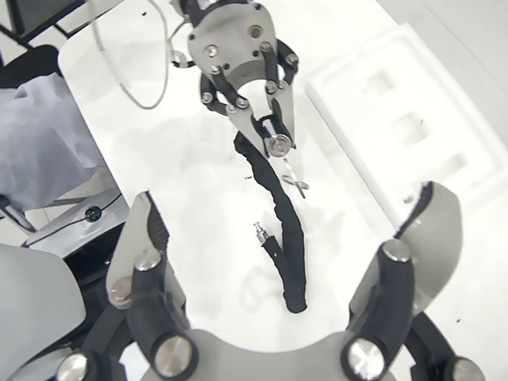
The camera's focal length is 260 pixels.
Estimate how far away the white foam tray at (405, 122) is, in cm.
43.5
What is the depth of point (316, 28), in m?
0.48
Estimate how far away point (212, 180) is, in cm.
45.2
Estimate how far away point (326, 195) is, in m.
0.43
